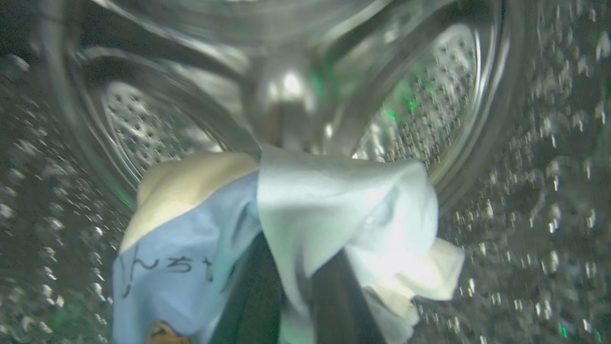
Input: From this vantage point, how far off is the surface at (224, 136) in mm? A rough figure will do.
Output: 301 mm.
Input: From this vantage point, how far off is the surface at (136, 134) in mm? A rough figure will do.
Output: 296 mm.
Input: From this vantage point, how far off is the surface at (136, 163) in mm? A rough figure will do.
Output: 306 mm.
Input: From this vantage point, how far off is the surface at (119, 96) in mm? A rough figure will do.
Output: 278 mm.
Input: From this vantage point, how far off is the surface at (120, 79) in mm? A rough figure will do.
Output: 270 mm.
